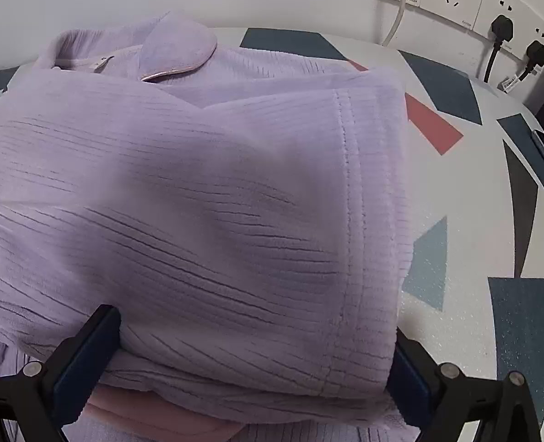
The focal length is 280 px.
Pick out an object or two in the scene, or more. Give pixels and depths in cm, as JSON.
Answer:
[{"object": "folded lilac robe", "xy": [175, 196], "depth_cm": 9.7}]

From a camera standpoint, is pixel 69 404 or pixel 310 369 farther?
pixel 310 369

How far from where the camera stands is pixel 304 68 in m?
0.197

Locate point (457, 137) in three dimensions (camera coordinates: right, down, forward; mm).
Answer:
(157, -68, 191)

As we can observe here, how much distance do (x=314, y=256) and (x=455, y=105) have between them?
0.247 meters

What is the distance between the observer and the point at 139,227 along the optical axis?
3.47 inches

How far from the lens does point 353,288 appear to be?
0.085 meters

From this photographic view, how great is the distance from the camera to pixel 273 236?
9.3 centimetres

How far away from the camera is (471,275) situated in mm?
132

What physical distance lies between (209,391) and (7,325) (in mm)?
88

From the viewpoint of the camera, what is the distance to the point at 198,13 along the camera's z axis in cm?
24.8

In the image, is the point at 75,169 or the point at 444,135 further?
the point at 444,135

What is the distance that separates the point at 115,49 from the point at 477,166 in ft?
1.134

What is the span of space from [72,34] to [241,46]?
7.26 inches

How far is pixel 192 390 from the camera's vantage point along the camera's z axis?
0.261 feet

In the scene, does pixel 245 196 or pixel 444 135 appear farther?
pixel 444 135

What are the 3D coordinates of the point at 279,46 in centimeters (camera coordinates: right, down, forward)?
(1.2, -17.1, 24.0)

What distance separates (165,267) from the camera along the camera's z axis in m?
0.086
